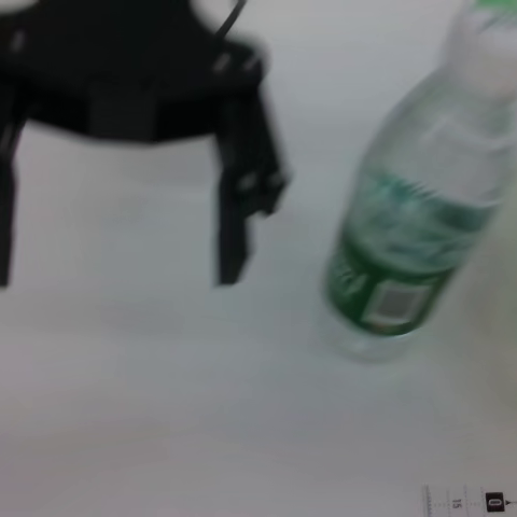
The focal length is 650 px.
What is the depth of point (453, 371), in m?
0.340
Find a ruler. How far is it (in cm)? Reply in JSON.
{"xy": [443, 501], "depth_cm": 30.3}
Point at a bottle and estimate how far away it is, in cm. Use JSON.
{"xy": [435, 172], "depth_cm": 23.5}
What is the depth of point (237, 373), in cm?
31.7
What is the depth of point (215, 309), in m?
0.334
